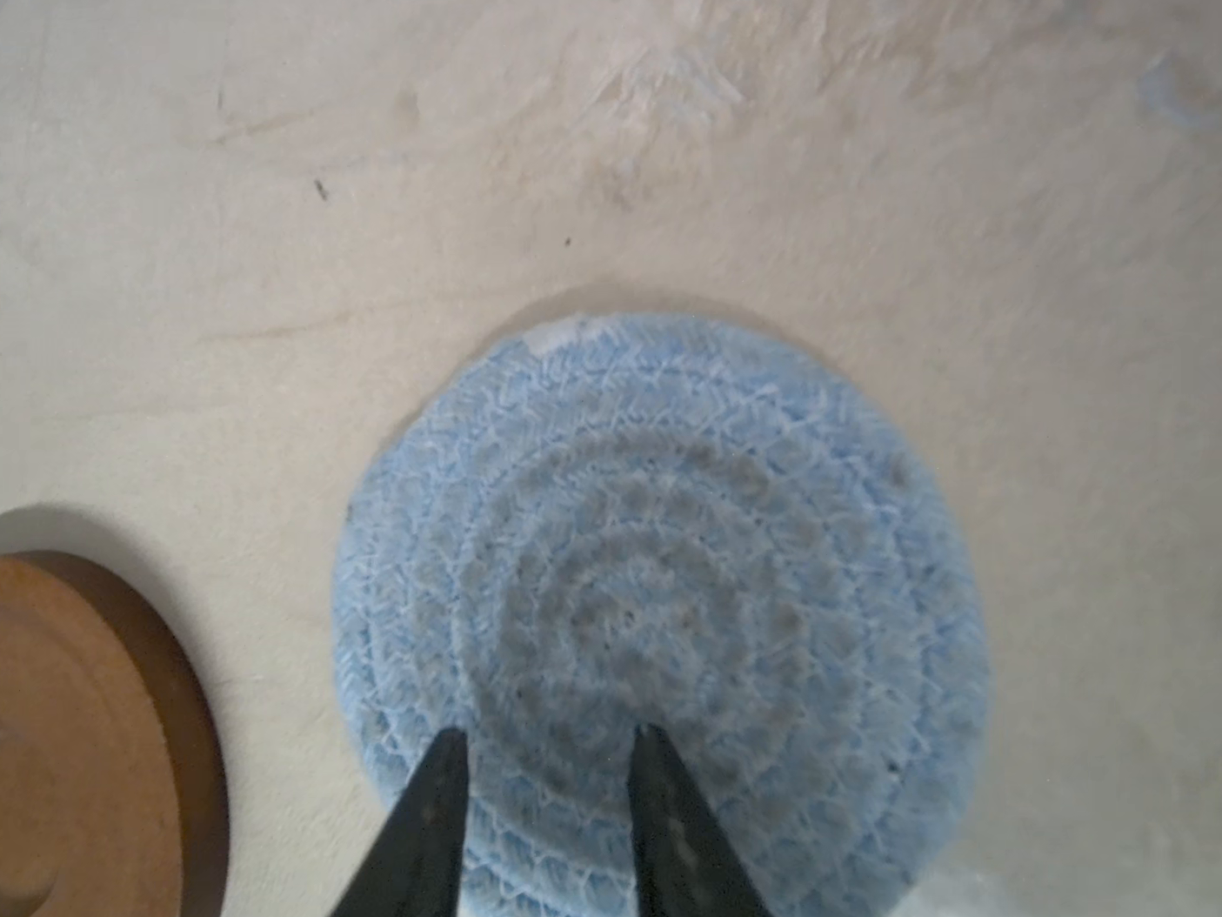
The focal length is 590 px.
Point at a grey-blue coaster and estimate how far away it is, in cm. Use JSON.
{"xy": [649, 532], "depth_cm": 9.7}
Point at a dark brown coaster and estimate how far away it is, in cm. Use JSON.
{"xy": [23, 818], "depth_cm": 12.8}
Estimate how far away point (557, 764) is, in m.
0.10
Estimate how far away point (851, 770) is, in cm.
8.8
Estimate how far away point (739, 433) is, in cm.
9.5
